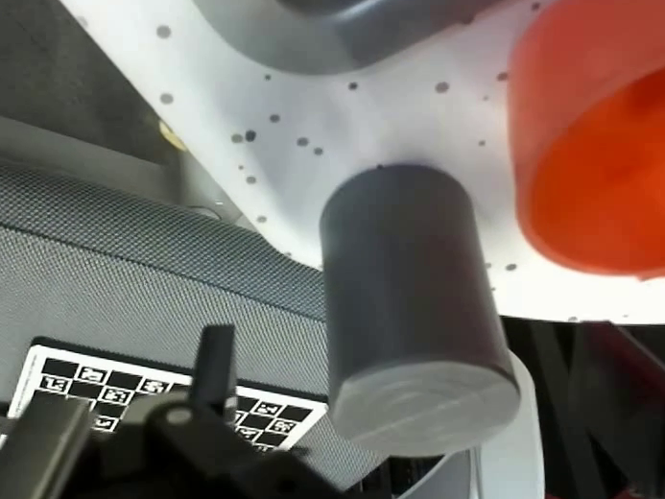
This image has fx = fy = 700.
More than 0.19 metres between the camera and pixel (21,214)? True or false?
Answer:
true
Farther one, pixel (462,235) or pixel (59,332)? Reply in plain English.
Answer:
Looks like pixel (59,332).
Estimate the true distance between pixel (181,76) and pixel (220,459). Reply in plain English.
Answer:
0.099 metres or so.
